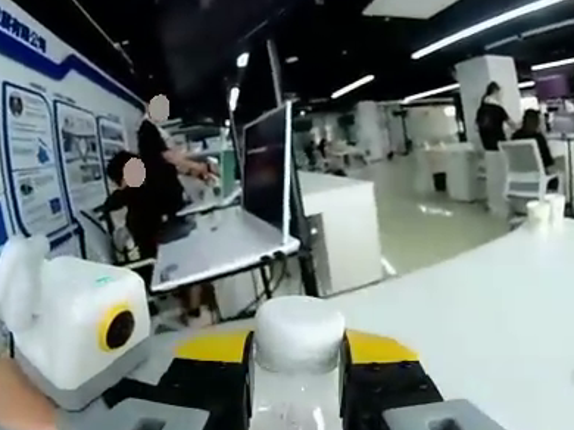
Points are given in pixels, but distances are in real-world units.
**Question:** Distance, the spot at column 492, row 158 to the spot at column 476, row 242?
**Answer:** The distance is about 0.90m.

**Question:** Next: the spot at column 189, row 390 or the spot at column 524, row 80, which is closer to the camera?
**Answer:** The closer one is the spot at column 189, row 390.

**Question:** distance camera the spot at column 529, row 117
**Answer:** The spot at column 529, row 117 sits about 2.10m away.

**Question:** Camera-to-spot at column 492, row 158 range?
**Answer:** 2.67m from the camera.

**Question:** So how far away from us is the spot at column 364, row 360 in this picture?
**Answer:** That's 0.09m.

**Question:** I want the one farther from the camera, the spot at column 476, row 242 or the spot at column 529, row 208.
**Answer:** Farther: the spot at column 476, row 242

